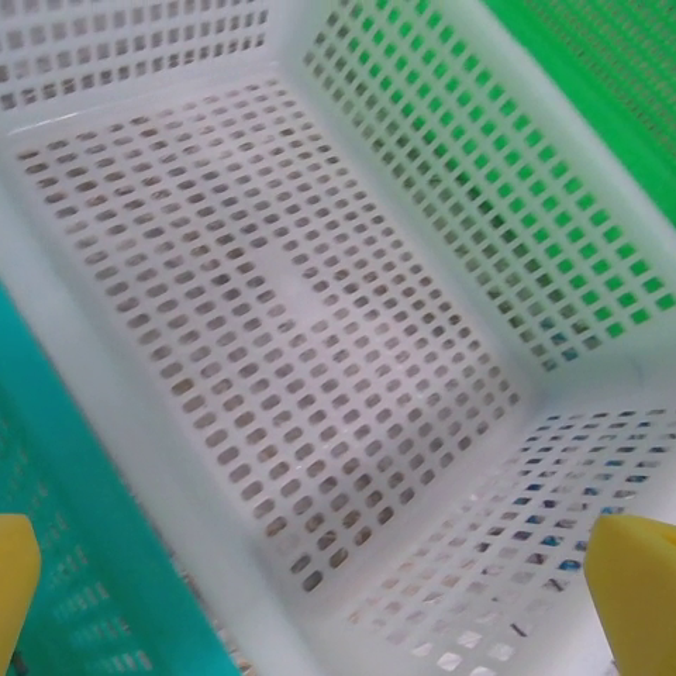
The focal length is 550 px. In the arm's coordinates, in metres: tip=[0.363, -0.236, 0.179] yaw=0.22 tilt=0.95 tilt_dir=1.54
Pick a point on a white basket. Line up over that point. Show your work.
White basket: at (296, 296)
Where the gripper would land: (232, 570)
Error right in the picture ~ 0.045 m
Error up in the picture ~ 0.141 m
Picture right, in the arm's axes = (cos(yaw), sin(yaw)) = (cos(0.22), sin(0.22)) = (0.976, 0.218)
Picture up, in the arm's axes = (-sin(yaw), cos(yaw)) = (-0.218, 0.976)
Move = error right * picture right + error up * picture up = 0.045 * (0.976, 0.218) + 0.141 * (-0.218, 0.976) = (0.013, 0.147) m
Target = tip + move = (0.363, -0.236) + (0.013, 0.147) = (0.376, -0.089) m
Length of the move = sqrt(0.013**2 + 0.147**2) = 0.148 m
Lined up before the move (within 0.02 m)? 0.148 >= 0.02, so no
